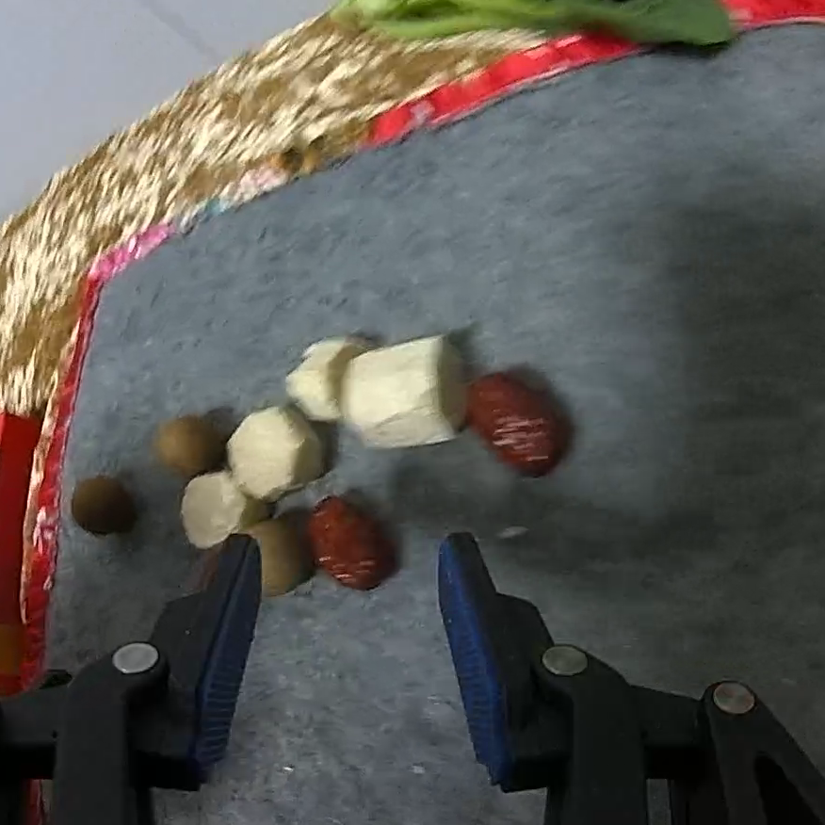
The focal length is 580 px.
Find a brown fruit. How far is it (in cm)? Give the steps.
Position in the image: (187, 445)
Edge pixels: (164, 422), (211, 470)
Apparent span = √((211 - 164)² + (470 - 422)²) = 67 px
True span ≈ 2.2 cm
Depth = focal length × true span / apparent span = 580 × 2.2 / 67 = 19.0 cm
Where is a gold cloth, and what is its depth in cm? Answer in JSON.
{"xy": [292, 105], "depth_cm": 23.3}
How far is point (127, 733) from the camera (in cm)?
6.1
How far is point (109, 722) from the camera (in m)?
0.062
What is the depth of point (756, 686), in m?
0.092
